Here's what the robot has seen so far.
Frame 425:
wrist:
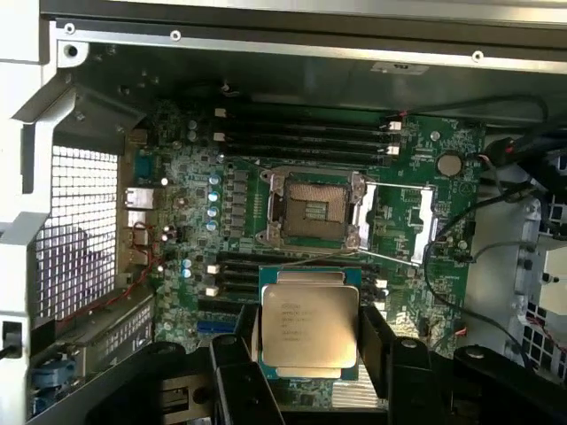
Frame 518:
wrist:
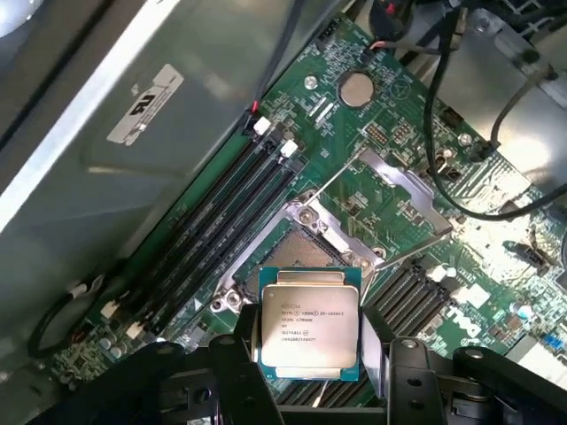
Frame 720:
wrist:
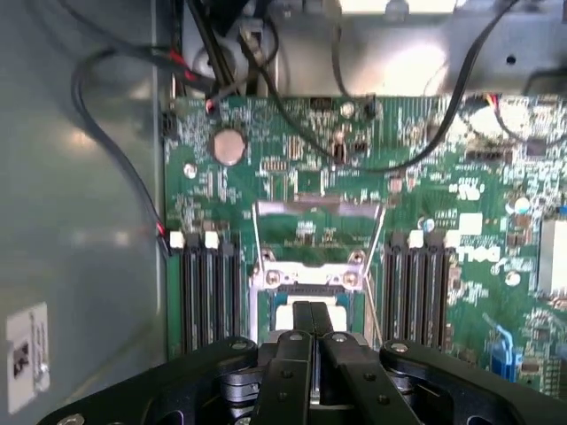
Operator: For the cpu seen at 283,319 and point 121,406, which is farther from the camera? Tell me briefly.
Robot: The cpu seen at 283,319 is the farther one.
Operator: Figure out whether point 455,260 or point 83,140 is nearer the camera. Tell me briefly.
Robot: Point 83,140 is nearer the lens.
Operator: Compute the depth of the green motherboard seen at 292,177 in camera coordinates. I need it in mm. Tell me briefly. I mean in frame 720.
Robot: It's roughly 212 millimetres from the lens.
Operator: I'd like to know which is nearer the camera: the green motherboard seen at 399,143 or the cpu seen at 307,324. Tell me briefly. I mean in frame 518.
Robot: Looks like the cpu.
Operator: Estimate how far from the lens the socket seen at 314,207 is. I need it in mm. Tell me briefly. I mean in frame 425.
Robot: 315 millimetres, roughly.
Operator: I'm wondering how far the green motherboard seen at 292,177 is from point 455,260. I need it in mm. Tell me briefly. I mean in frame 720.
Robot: My estimate is 111 millimetres.
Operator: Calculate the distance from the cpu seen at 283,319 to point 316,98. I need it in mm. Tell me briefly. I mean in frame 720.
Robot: It's about 134 millimetres.
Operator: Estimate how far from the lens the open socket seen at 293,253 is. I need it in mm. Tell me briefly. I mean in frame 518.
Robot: 220 millimetres from the camera.
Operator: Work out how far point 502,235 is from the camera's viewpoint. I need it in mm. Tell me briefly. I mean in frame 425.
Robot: About 330 millimetres from the camera.
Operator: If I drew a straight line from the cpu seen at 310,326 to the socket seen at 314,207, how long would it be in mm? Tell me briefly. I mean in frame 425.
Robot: Around 183 millimetres.
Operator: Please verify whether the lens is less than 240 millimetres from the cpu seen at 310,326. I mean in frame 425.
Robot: Yep
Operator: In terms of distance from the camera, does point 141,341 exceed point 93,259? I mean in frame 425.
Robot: Yep
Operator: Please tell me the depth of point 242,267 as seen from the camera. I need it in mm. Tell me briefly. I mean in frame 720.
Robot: 218 millimetres or so.
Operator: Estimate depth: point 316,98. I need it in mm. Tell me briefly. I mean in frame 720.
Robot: About 205 millimetres from the camera.
